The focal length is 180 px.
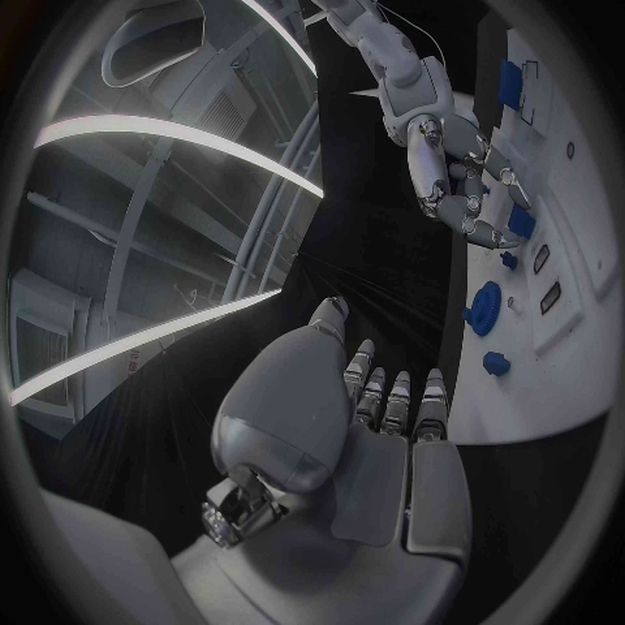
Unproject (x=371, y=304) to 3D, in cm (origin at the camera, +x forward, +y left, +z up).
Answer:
(120.4, -39.6, 5.6)

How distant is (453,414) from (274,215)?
3.10 metres

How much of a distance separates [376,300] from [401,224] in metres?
0.59

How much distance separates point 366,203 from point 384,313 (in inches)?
35.94

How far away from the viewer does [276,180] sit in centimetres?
257.1

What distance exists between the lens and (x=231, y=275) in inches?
101.30

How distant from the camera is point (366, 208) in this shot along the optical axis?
59.27 inches

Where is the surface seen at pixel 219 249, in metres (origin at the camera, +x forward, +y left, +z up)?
(2.372, 1.427, 0.774)

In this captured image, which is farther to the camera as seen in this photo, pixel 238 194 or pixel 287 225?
pixel 287 225

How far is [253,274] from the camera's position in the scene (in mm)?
2779

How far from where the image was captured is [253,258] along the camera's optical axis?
8.796ft

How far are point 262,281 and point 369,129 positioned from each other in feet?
8.05

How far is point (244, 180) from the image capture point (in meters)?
2.29

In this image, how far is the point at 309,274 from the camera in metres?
1.53

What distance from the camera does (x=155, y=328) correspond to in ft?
3.93

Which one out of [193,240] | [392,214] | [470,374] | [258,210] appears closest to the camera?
[470,374]

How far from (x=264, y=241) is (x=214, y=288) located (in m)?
1.03

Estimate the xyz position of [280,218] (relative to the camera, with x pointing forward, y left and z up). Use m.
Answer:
(2.941, 0.607, 1.357)

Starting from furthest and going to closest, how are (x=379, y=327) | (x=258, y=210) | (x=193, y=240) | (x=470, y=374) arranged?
(x=258, y=210), (x=193, y=240), (x=379, y=327), (x=470, y=374)

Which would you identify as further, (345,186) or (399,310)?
(345,186)

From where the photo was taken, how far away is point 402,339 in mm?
1020

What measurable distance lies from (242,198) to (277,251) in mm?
968

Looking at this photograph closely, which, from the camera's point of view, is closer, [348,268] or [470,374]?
[470,374]
